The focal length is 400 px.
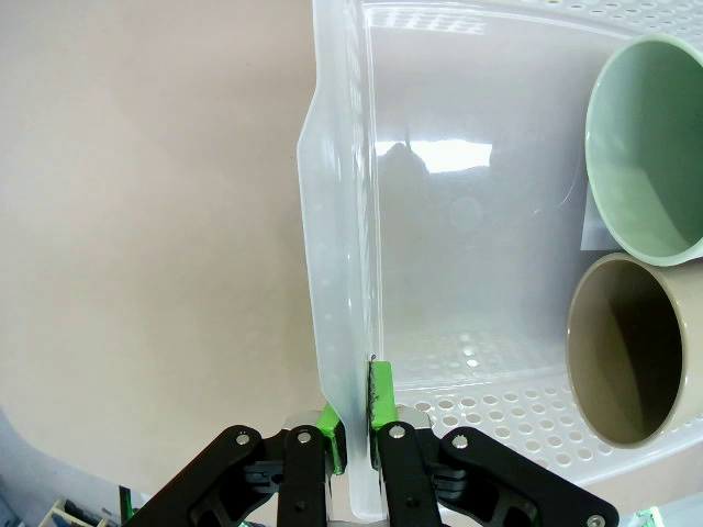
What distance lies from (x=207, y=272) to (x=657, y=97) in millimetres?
271

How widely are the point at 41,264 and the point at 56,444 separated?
0.233 meters

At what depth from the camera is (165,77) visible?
0.184 metres

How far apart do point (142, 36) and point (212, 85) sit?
0.059 m

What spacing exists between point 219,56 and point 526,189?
174mm

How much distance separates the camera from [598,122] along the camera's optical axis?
16.4cm

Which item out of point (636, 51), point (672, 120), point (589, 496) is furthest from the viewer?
point (672, 120)

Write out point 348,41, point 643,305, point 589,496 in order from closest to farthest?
point 589,496, point 348,41, point 643,305

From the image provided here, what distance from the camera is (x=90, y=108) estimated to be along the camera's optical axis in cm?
19.4

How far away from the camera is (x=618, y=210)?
0.168 metres

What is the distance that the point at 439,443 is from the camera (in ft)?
0.320

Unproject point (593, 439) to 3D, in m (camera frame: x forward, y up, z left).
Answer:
(0.176, -0.094, -0.134)

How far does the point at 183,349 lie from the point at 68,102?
0.598ft

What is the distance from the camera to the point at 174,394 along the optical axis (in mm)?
262

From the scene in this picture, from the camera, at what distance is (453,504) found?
0.310 feet

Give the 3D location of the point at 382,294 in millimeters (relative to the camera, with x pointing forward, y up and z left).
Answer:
(217, -14, -18)

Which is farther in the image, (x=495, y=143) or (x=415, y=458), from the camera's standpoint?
(x=495, y=143)

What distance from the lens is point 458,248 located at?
205mm

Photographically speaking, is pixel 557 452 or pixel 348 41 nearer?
pixel 348 41

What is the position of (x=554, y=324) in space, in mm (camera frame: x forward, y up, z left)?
(221, -34, -125)

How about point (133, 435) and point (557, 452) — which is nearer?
point (557, 452)

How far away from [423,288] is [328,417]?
0.382ft

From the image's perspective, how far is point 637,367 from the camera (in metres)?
0.178
